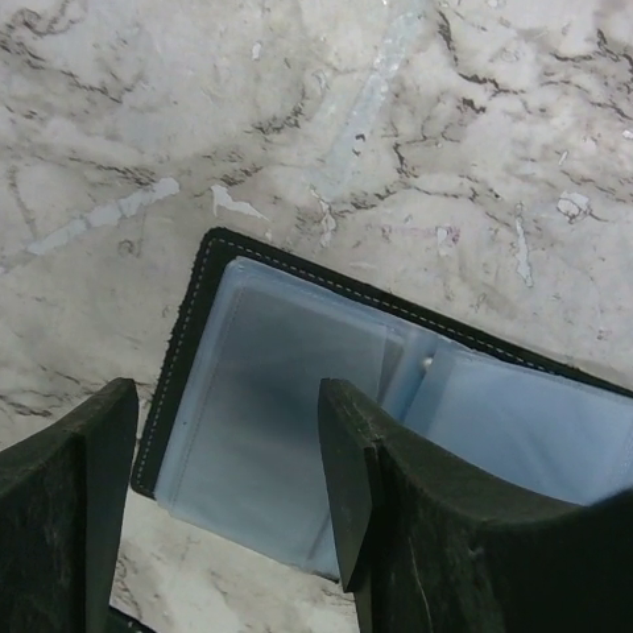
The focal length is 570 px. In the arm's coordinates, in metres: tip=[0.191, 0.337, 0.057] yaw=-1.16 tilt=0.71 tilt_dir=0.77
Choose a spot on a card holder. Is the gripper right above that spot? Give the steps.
Card holder: at (284, 323)
Where the gripper would land: (263, 355)
Offset right in the picture ≈ 0.007 m
Offset up in the picture ≈ 0.010 m
Picture right, in the arm's axes = (cos(yaw), sin(yaw)) = (cos(-1.16), sin(-1.16)) = (0.399, -0.917)
Picture up, in the arm's axes = (-sin(yaw), cos(yaw)) = (0.917, 0.399)
Move = offset right × picture right + offset up × picture up = 0.007 × (0.399, -0.917) + 0.010 × (0.917, 0.399) = (0.012, -0.002) m
Goal = tip + move = (0.191, 0.337) + (0.012, -0.002) = (0.203, 0.335) m
Length of the move = √(0.012² + (-0.002)²) = 0.012 m
Lined up (within 0.02 m)? 0.012 < 0.02, so yes
